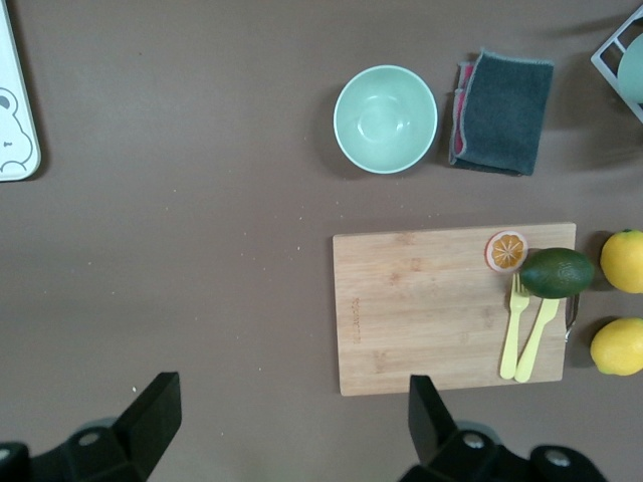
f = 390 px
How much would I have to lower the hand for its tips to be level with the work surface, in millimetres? 369
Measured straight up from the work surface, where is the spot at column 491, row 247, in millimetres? 18
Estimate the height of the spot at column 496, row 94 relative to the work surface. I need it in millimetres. 18
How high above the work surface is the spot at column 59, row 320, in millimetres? 0
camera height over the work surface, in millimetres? 516
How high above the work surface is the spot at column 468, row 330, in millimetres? 15
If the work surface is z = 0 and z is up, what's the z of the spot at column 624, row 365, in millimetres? 49
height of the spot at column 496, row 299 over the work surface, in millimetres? 16
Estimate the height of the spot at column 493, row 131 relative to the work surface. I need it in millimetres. 25
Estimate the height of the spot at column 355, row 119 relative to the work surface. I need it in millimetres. 17
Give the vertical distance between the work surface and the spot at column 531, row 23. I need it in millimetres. 0
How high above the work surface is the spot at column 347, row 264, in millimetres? 16
